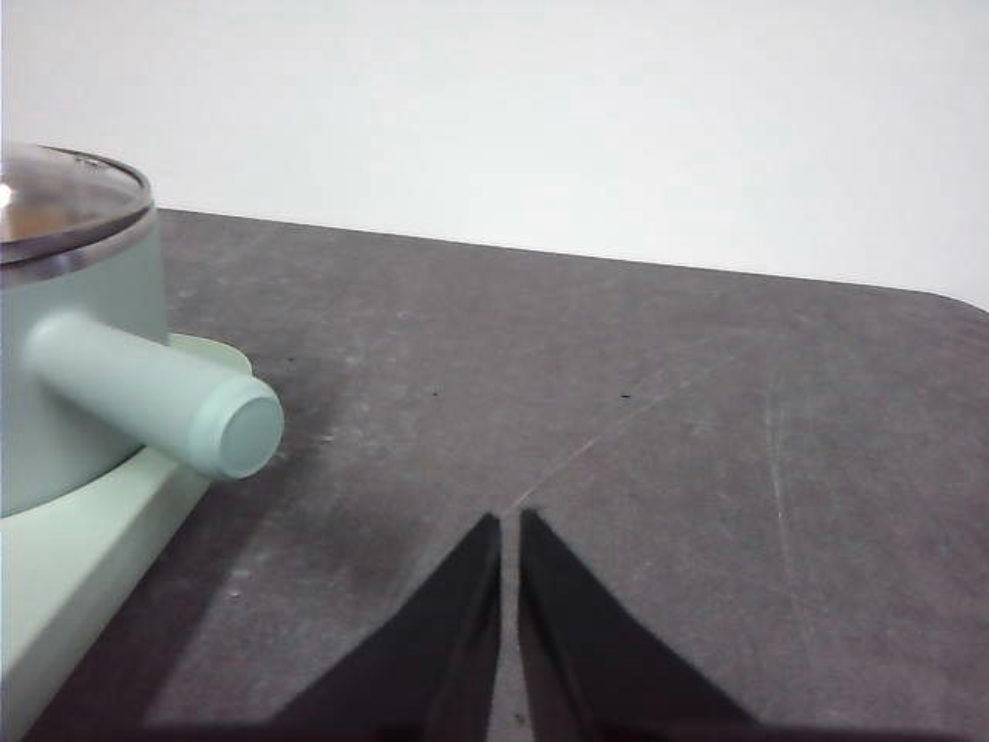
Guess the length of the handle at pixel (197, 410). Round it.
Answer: 9 cm
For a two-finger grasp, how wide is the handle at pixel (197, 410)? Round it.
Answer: 3 cm
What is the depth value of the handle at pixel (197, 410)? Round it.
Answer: 19 cm
